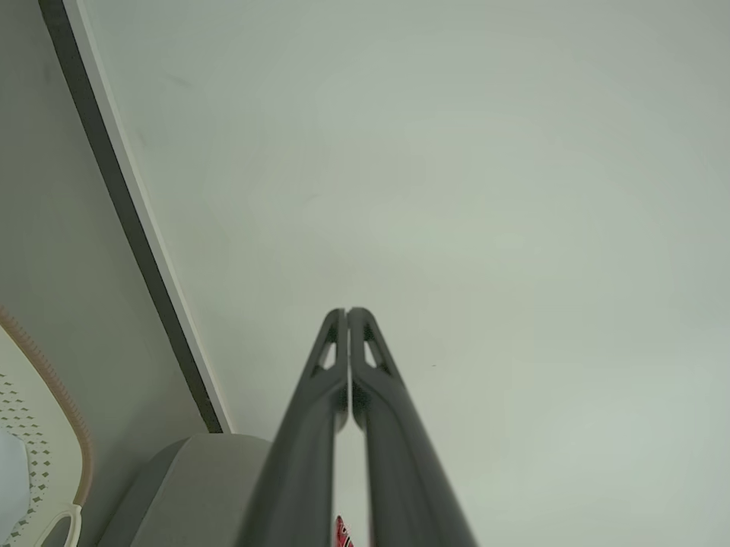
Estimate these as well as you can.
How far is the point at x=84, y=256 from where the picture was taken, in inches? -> roughly 23.1 in
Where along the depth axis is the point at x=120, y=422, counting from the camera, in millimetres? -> roughly 639 mm
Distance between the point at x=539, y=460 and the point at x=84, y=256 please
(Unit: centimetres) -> roughly 112.8 cm
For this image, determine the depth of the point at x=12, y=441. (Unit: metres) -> roughly 0.380 m
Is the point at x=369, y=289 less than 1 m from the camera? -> yes
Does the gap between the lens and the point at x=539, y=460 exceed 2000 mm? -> no
